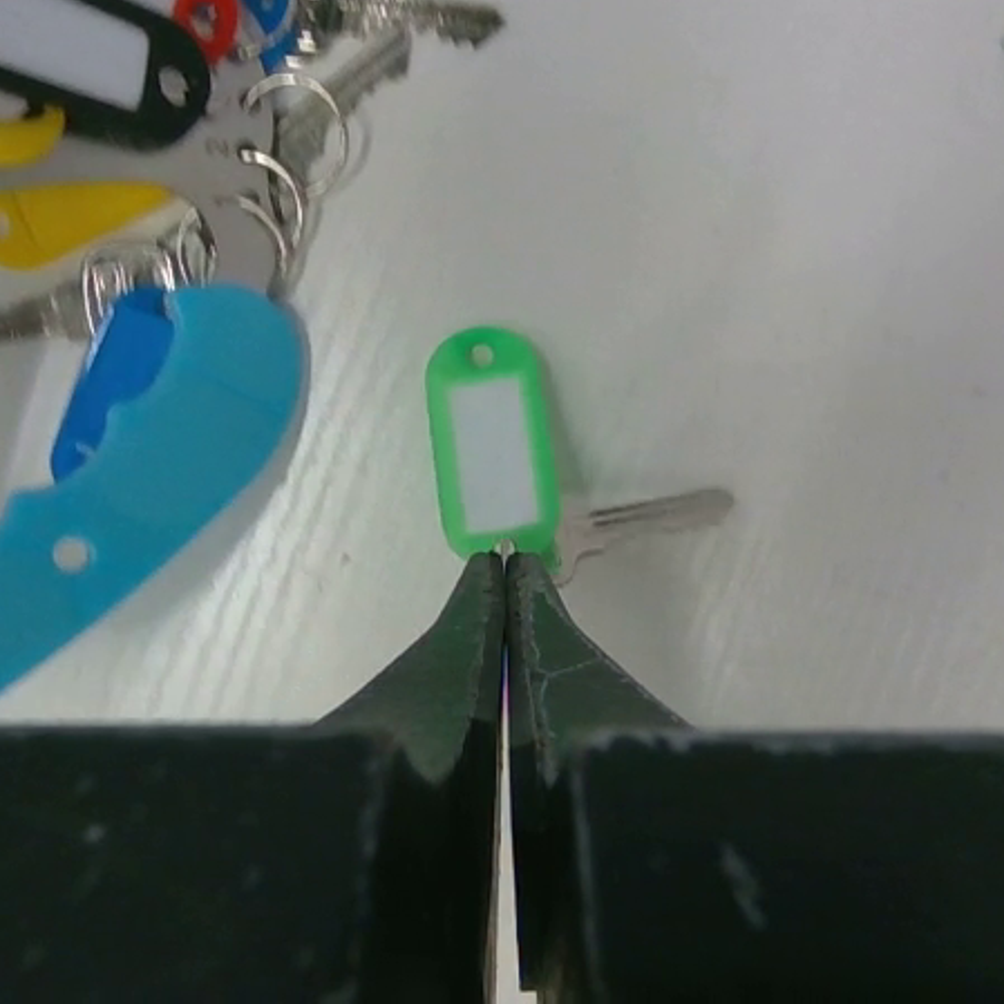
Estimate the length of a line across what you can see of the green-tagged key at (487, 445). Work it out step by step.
Actual span ≈ 2.2 cm
Edges: (435, 452), (550, 438)
Span in the image = sqrt((550 - 435)^2 + (452 - 438)^2) = 116 px
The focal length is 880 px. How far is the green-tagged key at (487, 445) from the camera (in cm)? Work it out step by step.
Depth = focal length * actual span / span in the image = 880 * 2.2 / 116 = 16.7 cm
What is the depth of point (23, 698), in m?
0.18
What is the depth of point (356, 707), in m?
0.08
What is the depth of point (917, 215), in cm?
16.6
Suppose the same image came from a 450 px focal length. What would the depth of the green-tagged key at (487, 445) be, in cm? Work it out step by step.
Depth = focal length * actual span / span in the image = 450 * 2.2 / 116 = 8.5 cm
